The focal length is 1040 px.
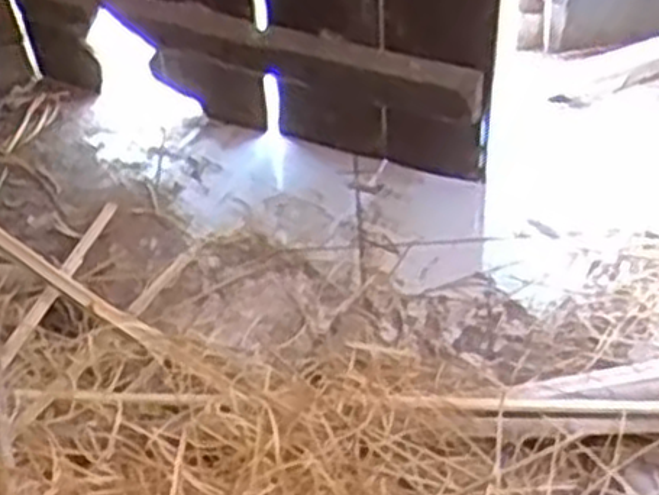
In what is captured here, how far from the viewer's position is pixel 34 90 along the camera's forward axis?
69.05 inches

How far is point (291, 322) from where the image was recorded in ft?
4.35

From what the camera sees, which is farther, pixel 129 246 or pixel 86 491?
pixel 129 246

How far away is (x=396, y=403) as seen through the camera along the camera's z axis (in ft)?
3.73

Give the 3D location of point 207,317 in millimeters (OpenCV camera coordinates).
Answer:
(-158, 91, 1344)

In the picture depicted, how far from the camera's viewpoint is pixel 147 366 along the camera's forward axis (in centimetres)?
116.3

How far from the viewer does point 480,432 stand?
1122 millimetres

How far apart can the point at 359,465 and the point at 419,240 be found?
1.474ft

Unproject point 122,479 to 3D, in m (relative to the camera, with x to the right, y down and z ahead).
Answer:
(-0.212, 0.239, 1.048)

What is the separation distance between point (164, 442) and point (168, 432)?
0.01m

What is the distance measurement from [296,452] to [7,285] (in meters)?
0.54

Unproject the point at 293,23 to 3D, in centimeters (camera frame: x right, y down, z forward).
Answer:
(-5.2, -32.0, 150.4)

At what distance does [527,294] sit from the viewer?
1.35 metres

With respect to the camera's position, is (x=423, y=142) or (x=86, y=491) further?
(x=423, y=142)

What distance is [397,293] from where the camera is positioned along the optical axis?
136.2cm

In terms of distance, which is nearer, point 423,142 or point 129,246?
point 129,246

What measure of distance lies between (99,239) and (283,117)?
0.36 meters

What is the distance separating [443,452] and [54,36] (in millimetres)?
1004

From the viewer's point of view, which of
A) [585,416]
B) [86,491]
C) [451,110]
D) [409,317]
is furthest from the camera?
[451,110]

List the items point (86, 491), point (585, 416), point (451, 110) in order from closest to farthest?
point (86, 491) → point (585, 416) → point (451, 110)

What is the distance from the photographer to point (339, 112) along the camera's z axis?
1619 mm

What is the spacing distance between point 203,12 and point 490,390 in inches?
29.10

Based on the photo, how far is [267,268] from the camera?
1391 millimetres
